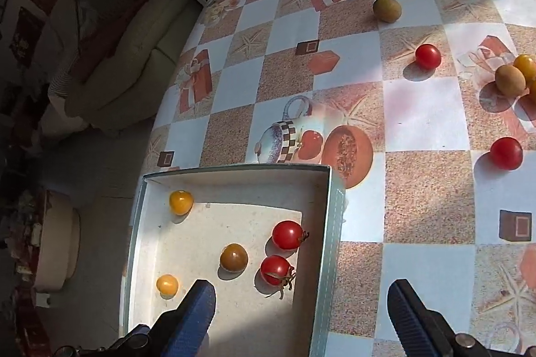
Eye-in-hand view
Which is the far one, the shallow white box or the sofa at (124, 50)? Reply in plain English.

The sofa, it's more distant.

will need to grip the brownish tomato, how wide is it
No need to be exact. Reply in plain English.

That'd be about 2 cm.

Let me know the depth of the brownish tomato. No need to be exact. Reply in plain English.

Depth: 21 cm.

